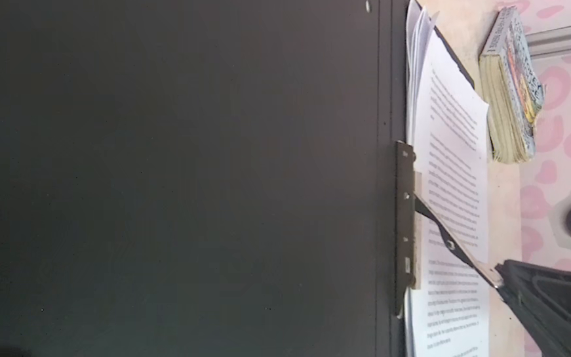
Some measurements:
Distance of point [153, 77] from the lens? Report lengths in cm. roughly 12.3 cm
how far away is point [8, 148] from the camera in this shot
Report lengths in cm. roughly 9.0 cm
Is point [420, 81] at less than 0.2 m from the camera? no
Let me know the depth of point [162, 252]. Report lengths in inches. roughly 4.9 in
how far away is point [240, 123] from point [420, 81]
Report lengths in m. roughly 0.207 m
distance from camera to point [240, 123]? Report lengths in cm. roughly 15.5 cm
